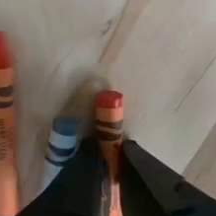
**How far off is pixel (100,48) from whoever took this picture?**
9.0 cm

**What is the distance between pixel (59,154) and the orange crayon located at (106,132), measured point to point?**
1.5 cm

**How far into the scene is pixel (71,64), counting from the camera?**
8.9 cm

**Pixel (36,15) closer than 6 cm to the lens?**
no

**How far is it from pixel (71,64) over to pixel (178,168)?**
5.2 cm

